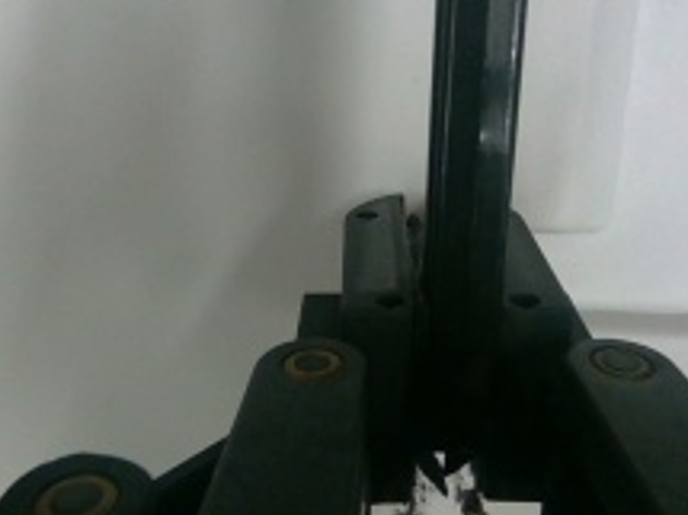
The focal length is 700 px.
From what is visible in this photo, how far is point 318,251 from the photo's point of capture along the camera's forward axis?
0.165 metres

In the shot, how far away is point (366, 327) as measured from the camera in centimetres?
8.4

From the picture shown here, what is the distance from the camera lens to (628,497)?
2.38 inches

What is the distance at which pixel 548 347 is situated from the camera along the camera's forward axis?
0.082m

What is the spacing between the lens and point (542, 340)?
8.2 centimetres

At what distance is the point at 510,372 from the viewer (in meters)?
0.082

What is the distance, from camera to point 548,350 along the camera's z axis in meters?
0.082
